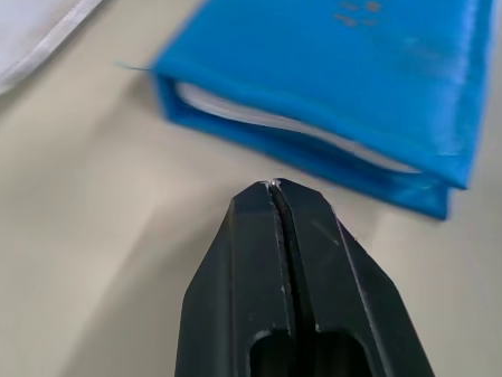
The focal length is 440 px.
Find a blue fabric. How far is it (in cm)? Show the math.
Location: (349, 28)
Opposite edges: (202, 7), (487, 51)
Span in pixels = sqrt((487 - 202)**2 + (51 - 7)**2) = 288 px
True span ~ 8.0 cm
Depth = focal length * true span / span in pixels = 440 * 8.0 / 288 = 12.2 cm
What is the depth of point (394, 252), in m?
0.105
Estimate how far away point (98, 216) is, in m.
0.108
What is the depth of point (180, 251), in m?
0.103
